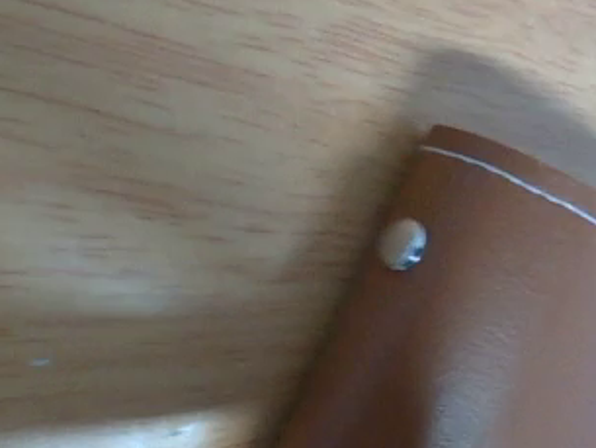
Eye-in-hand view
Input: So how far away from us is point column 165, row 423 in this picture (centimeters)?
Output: About 9.2 centimeters.
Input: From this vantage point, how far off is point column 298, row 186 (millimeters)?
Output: About 94 millimeters.
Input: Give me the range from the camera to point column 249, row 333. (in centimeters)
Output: About 9.6 centimeters.
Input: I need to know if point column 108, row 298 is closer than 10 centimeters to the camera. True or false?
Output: True.
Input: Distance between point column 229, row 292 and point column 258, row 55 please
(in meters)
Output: About 0.028 meters.
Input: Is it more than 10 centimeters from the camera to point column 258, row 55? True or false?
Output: False.
